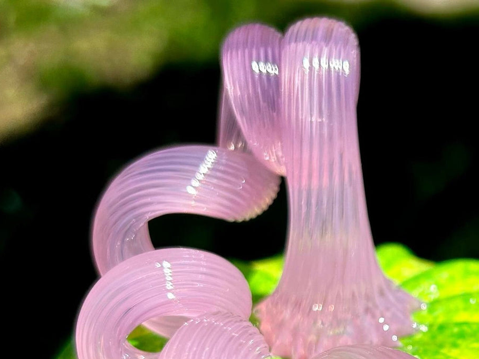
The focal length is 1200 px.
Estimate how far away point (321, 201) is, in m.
0.237
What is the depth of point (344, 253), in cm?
24.2
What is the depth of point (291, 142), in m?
0.230
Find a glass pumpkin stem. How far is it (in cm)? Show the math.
Position in the image: (326, 208)
Edges: (314, 19), (336, 345)
Apparent span = √((336 - 314)² + (345 - 19)²) = 327 px
Real span ≈ 6.5 cm
Depth = focal length × real span / apparent span = 1200 × 6.5 / 327 = 23.9 cm
